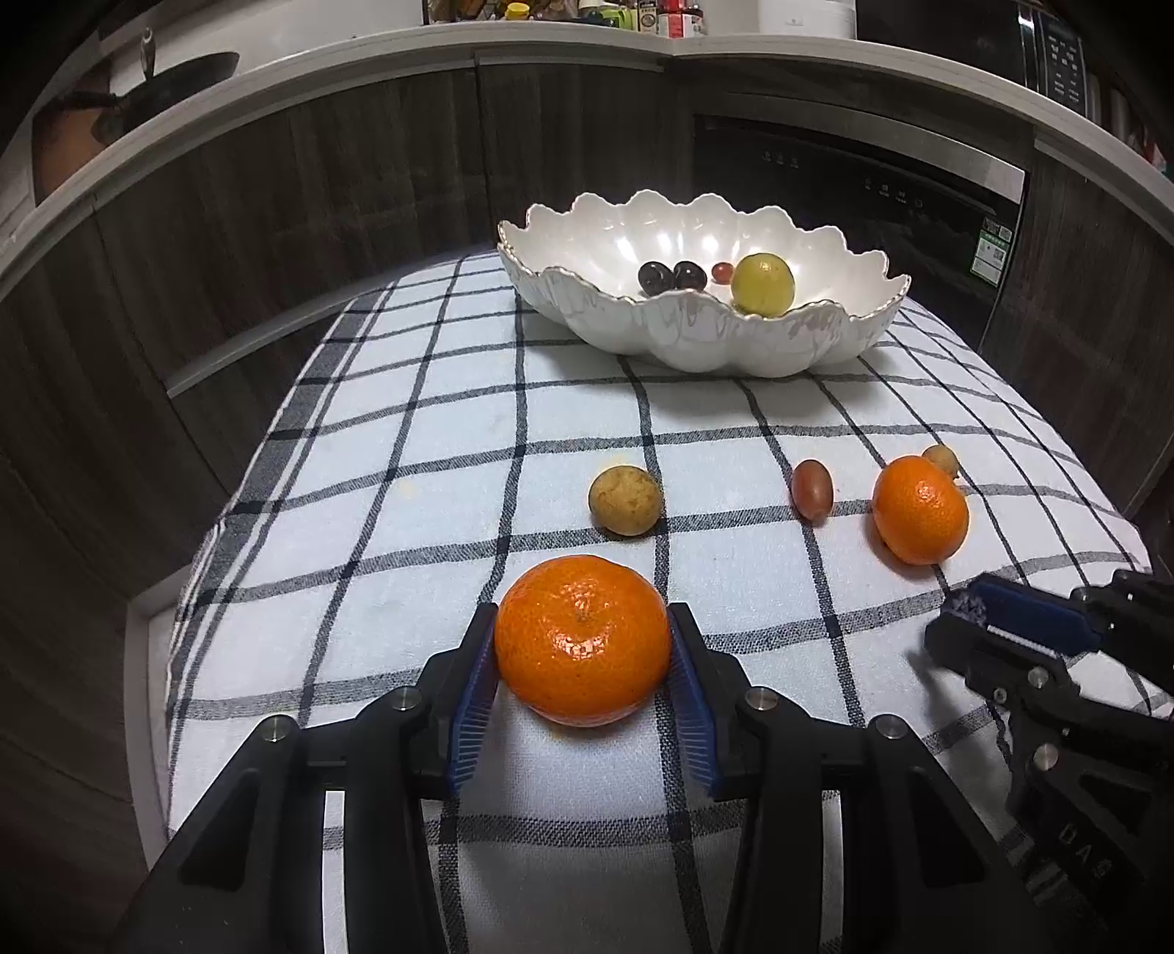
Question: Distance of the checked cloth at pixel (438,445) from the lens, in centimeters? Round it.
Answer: Looks like 21 centimeters.

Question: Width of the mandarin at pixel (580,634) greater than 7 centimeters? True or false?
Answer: false

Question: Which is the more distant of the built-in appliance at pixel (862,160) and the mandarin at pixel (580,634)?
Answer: Probably the built-in appliance.

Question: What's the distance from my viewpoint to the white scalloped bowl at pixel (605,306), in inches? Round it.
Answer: The depth is 8 inches.

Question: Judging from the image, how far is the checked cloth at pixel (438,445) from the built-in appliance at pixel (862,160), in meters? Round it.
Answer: Roughly 0.68 meters.

